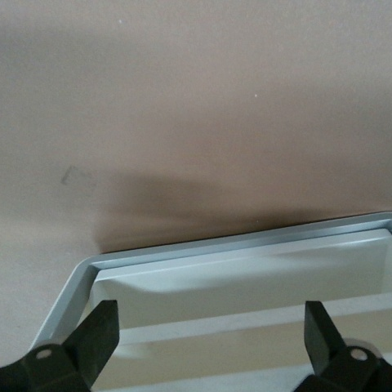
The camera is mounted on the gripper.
fingertip-to-cream slats at 276,314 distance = 2.4 inches
